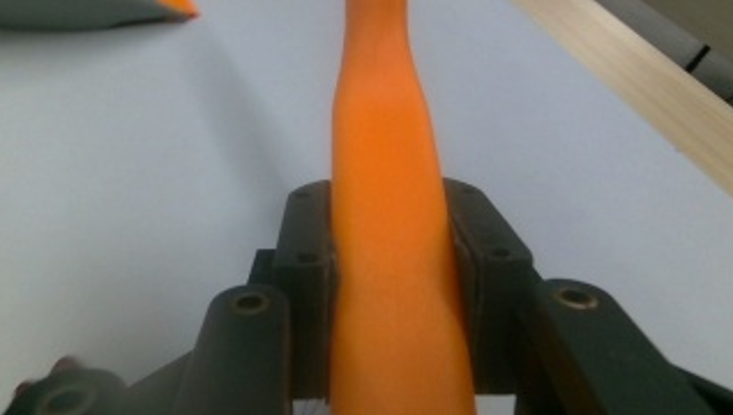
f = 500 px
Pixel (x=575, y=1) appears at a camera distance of 33.9 centimeters.
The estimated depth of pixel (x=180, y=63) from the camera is 20.3 centimeters.
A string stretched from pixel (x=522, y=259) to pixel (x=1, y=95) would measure 19.2 centimeters.
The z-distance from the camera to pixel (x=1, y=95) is 17.4 centimeters.
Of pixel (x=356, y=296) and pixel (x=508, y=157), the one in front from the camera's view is pixel (x=356, y=296).
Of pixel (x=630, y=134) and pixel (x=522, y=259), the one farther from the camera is pixel (x=630, y=134).
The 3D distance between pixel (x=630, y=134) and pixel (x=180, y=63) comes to 20.0 centimeters.
